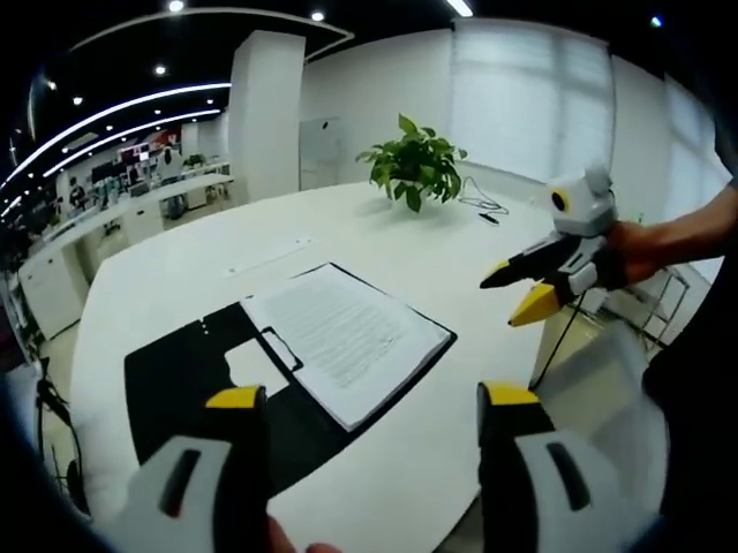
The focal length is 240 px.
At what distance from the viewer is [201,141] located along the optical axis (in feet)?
16.503

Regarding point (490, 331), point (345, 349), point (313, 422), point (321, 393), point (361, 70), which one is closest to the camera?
point (313, 422)

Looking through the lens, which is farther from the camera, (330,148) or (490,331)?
(330,148)

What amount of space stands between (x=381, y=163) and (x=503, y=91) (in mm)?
1953

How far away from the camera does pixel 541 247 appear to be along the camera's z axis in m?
0.235

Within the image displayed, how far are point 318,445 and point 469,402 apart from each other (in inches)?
7.39

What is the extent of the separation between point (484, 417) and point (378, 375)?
0.726ft

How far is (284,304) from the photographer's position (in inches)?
15.47

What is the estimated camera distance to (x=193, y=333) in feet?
1.051

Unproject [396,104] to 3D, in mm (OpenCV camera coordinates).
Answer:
(278, -2002, 2299)

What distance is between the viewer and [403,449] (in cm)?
20.9

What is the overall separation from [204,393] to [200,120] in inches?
309.88

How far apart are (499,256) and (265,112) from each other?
9.205 feet

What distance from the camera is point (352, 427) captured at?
22.4 centimetres

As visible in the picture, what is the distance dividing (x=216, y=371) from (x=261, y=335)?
0.092 m

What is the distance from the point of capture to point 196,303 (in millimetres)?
386

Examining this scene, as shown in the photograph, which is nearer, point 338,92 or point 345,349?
point 345,349

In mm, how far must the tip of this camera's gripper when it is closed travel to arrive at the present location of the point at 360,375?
180

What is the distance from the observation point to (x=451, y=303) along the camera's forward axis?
43.6cm

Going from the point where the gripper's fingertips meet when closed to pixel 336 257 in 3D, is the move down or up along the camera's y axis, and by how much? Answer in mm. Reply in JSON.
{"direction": "up", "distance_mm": 104}

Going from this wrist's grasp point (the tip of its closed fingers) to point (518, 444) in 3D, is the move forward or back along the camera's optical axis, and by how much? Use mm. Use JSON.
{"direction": "back", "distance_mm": 62}

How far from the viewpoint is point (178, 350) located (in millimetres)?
283

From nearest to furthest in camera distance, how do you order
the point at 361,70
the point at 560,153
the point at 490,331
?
the point at 490,331 → the point at 560,153 → the point at 361,70

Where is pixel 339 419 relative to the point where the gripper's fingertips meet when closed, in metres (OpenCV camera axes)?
(-0.039, 0.099, 0.116)

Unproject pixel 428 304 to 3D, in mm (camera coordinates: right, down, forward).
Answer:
(102, 51, 432)

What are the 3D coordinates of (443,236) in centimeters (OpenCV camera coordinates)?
(22.0, -12.3, 72.3)

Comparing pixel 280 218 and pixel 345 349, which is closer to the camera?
pixel 345 349
